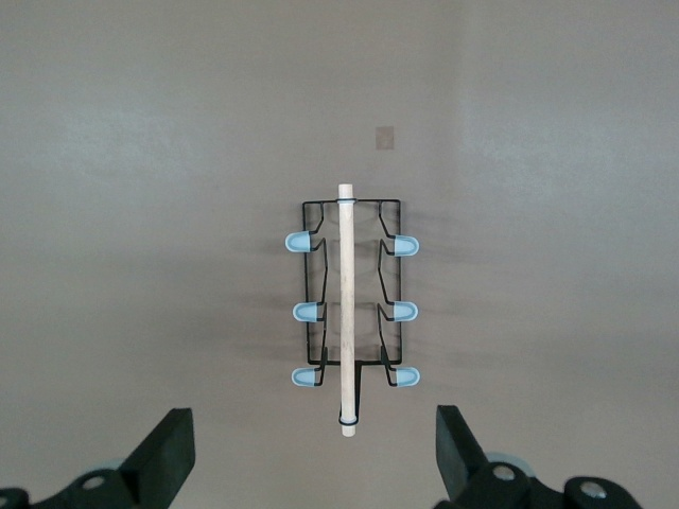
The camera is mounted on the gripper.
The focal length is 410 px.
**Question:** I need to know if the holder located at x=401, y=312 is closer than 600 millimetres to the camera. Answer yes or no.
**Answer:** yes

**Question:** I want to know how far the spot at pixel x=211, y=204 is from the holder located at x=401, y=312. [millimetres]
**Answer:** around 310 millimetres

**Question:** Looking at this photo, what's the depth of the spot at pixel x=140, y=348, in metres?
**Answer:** around 0.600 metres

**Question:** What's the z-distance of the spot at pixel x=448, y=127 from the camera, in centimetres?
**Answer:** around 53.6 centimetres

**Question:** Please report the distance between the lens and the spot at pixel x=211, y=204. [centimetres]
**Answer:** around 56.8 centimetres

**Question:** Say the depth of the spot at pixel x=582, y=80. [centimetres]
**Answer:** around 51.9 centimetres

